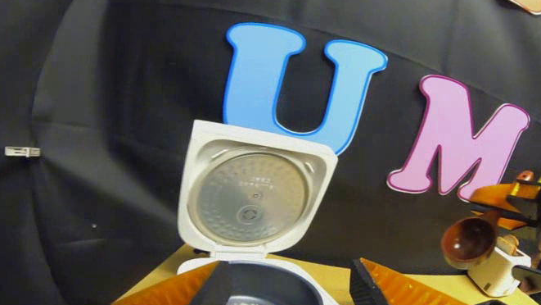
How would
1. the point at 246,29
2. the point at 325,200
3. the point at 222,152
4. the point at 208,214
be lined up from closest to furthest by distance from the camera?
the point at 222,152 → the point at 208,214 → the point at 246,29 → the point at 325,200

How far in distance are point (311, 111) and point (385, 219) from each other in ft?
1.15

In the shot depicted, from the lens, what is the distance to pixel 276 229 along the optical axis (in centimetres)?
47.2

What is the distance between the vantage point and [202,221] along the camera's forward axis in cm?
40.8

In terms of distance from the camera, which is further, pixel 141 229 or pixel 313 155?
pixel 141 229

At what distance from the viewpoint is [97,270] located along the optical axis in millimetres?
611

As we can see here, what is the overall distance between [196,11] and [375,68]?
1.365 feet

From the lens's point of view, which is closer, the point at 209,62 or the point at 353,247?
the point at 209,62

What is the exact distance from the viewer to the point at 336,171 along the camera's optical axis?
0.56 m

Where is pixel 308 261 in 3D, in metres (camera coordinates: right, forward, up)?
(0.102, 0.671, -0.347)

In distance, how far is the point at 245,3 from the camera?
0.48 meters

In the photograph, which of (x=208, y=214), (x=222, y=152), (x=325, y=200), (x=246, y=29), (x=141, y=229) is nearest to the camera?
(x=222, y=152)

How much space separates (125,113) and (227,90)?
278mm

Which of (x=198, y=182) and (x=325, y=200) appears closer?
(x=198, y=182)

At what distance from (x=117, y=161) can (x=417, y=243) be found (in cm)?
84.7

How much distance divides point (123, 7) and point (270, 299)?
0.83 m

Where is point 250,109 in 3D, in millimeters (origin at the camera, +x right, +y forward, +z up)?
(-44, 539, 102)

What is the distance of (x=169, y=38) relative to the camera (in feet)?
1.68

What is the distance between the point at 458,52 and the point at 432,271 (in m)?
0.73

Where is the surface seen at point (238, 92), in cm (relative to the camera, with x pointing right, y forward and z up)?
(-6.8, 53.1, 14.2)

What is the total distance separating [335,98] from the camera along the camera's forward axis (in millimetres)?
512

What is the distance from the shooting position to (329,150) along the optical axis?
1.412 ft

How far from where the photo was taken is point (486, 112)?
1.483ft
